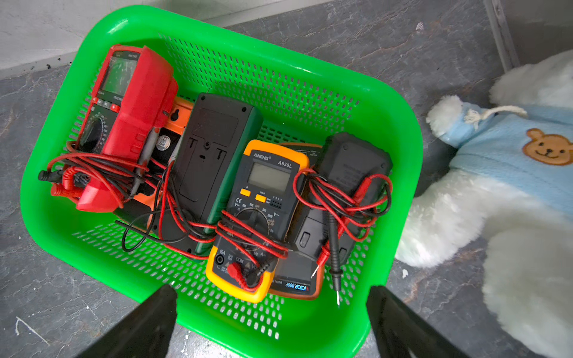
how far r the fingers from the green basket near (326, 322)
14.0 centimeters.
